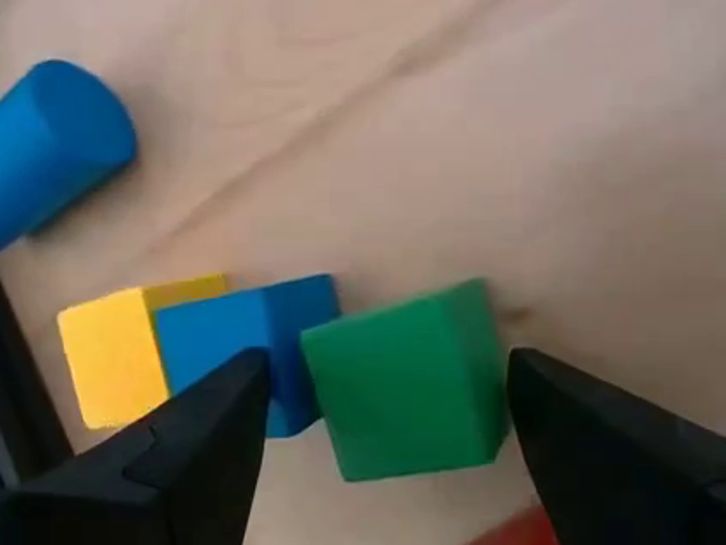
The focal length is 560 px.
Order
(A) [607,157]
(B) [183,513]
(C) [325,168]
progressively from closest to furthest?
1. (B) [183,513]
2. (A) [607,157]
3. (C) [325,168]

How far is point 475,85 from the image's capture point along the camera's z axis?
0.11 metres

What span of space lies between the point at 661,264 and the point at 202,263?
104 mm

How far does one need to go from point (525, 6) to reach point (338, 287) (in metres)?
0.07

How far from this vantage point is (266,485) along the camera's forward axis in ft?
0.47

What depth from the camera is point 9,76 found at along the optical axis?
166 millimetres

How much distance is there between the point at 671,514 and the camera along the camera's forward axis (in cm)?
6.3

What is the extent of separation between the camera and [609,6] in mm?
102

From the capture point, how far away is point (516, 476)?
0.12 meters

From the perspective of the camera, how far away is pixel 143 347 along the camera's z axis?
118mm

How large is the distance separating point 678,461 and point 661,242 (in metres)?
0.05

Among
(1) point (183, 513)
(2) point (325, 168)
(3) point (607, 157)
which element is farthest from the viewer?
(2) point (325, 168)

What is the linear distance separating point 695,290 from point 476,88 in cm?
5.5

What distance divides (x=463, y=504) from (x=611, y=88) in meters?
0.09

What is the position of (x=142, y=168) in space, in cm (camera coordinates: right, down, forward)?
(-6.0, -2.8, 14.8)

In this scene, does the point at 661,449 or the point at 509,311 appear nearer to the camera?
the point at 661,449

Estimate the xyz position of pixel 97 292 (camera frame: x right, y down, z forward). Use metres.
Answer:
(-0.078, 0.006, 0.160)

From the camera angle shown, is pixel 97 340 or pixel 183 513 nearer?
pixel 183 513

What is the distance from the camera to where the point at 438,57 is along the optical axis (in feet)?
0.38

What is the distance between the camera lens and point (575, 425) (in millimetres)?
82

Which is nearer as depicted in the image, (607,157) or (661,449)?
(661,449)

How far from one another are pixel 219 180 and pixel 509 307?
0.250 ft

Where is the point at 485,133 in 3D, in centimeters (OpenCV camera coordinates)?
(2.4, -2.8, 11.3)
